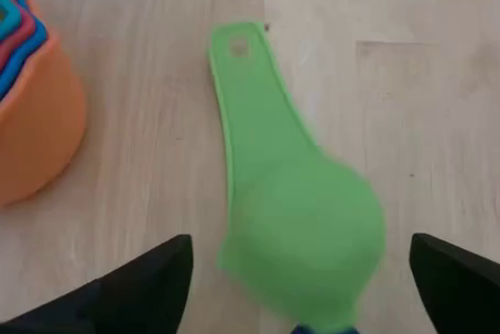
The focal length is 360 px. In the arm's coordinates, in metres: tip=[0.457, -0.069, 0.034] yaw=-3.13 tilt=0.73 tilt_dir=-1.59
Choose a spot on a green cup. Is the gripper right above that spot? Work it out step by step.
Green cup: pixel (297, 235)
Spot straight below the gripper: (295, 256)
Offset right in the picture: about 0.001 m
Offset up in the picture: about 0.007 m
Picture right, in the arm's axes = (cos(yaw), sin(yaw)) = (cos(-3.13), sin(-3.13)) = (-1.000, -0.012)
Picture up, in the arm's axes = (-sin(yaw), cos(yaw)) = (0.012, -1.000)
Move = offset right * picture right + offset up * picture up = 0.001 * (-1.000, -0.012) + 0.007 * (0.012, -1.000) = (-0.001, -0.007) m
New position = tip + move = (0.457, -0.069) + (-0.001, -0.007) = (0.456, -0.076) m
Length of the move = sqrt((-0.001)^2 + (-0.007)^2) = 0.007 m
Lined up (within 0.02 m)? 0.007 < 0.02, so yes
